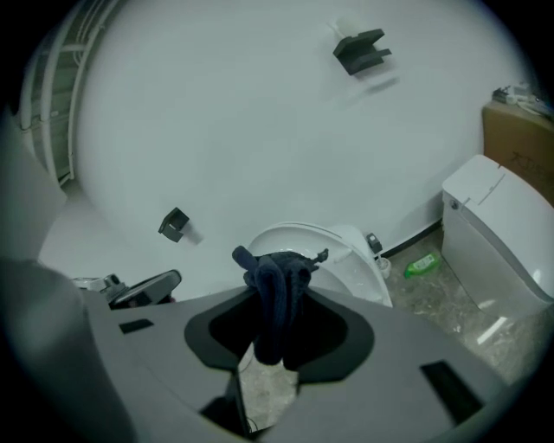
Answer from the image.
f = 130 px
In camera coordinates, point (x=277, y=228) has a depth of 11.5in.
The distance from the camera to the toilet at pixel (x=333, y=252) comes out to 10.3in.
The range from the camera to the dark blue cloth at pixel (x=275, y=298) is 3.6in.
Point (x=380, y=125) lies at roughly 13.3in from the camera.
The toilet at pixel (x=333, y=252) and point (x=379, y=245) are 19.0in apart.
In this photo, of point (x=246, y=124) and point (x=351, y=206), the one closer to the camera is point (x=246, y=124).
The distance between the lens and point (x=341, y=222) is 23.6in.
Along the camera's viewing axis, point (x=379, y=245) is 21.8in out.
